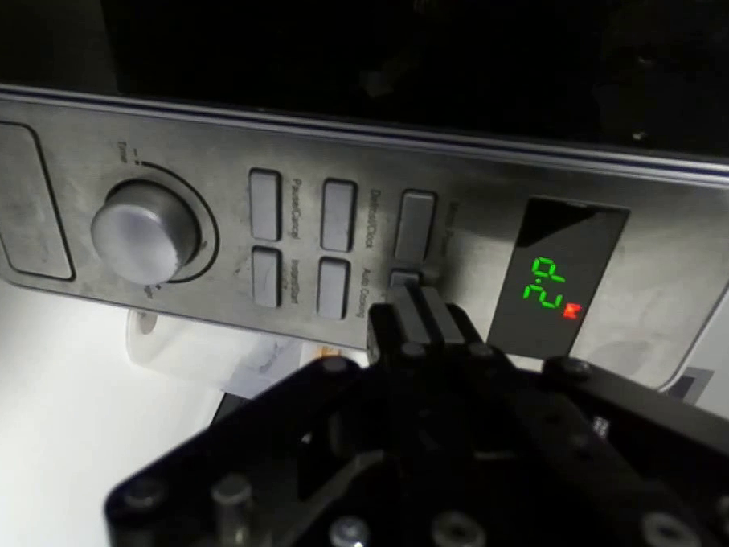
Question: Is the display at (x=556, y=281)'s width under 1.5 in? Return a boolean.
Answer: True

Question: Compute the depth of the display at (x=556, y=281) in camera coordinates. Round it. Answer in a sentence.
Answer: The estimated depth of the display at (x=556, y=281) from the camera is 0.16 m.

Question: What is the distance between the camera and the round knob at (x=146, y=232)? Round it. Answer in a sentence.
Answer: In camera coordinates, the round knob at (x=146, y=232) has a depth of 0.17 m.

